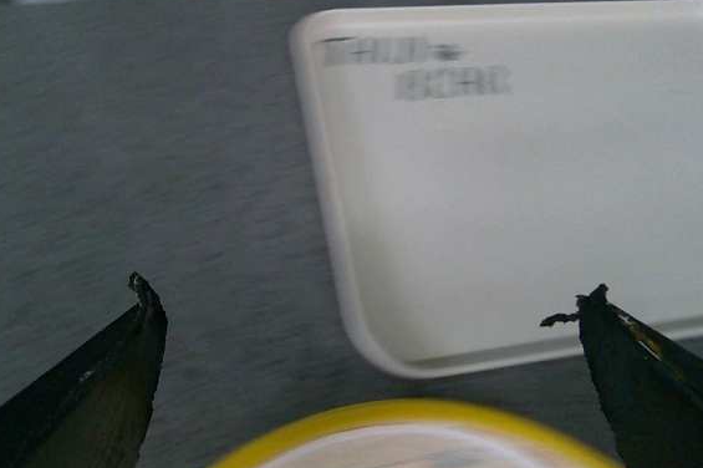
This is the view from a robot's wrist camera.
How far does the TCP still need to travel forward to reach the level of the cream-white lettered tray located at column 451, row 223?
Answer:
~6.2 in.
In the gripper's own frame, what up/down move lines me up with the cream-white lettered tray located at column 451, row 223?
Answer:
3.0 in down.
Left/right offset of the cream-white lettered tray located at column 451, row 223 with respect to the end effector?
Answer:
2.4 in right.
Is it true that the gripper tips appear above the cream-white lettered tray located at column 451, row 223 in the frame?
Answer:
No.
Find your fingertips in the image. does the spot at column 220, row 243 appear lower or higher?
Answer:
Higher.
